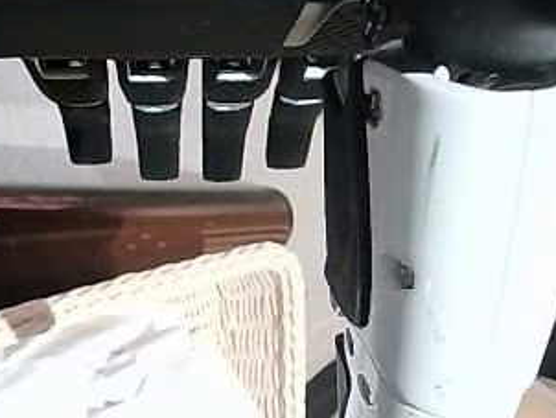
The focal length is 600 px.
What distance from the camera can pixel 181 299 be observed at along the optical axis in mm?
319

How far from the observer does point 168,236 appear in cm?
36.5

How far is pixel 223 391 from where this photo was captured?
0.358 meters

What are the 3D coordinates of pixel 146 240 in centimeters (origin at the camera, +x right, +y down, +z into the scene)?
(-8.1, 1.9, 35.3)

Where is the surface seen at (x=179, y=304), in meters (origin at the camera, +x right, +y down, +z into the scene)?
(-0.055, 0.052, 0.319)

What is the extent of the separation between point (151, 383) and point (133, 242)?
0.276 feet

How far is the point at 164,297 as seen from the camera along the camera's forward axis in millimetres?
309

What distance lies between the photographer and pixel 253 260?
1.142 ft

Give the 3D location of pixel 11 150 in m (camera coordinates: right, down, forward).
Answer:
(-0.287, -0.064, 0.610)

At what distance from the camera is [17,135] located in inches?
24.13

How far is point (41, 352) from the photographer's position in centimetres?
26.2

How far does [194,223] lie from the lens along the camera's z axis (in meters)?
0.377

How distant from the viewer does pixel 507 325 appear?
0.075 metres
